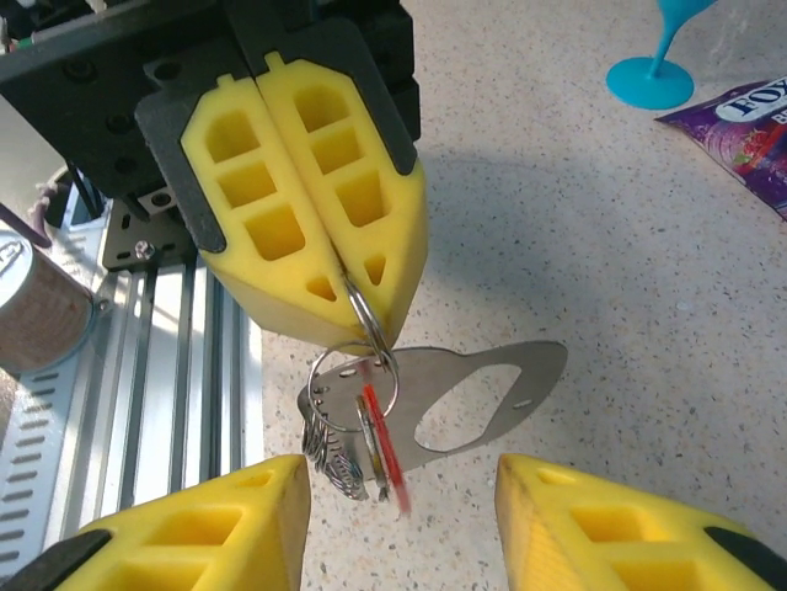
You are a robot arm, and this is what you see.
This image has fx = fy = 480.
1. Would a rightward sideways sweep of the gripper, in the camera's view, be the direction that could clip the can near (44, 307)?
no
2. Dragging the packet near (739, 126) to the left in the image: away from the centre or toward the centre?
toward the centre
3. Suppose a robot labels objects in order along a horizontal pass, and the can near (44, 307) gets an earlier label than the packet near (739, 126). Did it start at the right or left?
left
